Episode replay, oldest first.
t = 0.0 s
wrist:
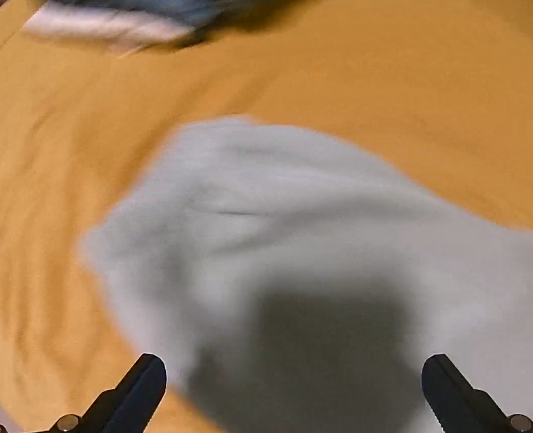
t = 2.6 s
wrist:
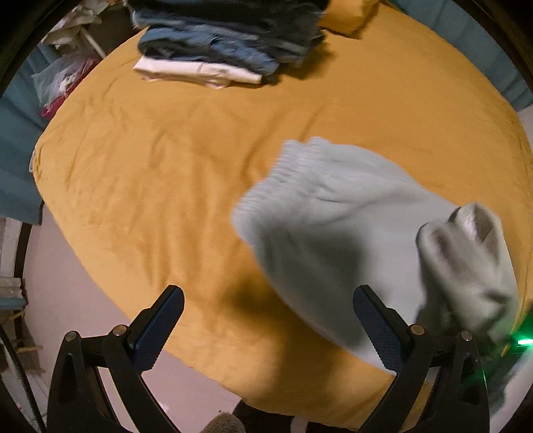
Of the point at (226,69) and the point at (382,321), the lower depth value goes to the point at (382,321).
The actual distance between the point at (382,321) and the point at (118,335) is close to 11cm.
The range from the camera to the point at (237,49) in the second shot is 22cm.
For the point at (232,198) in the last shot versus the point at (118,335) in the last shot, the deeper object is the point at (232,198) in the last shot.
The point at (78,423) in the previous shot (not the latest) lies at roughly 6cm from the camera.
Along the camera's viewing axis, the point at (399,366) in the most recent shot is 5cm out.
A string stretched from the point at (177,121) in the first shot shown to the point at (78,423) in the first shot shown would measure 25cm.
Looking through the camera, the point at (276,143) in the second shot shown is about 24cm away.
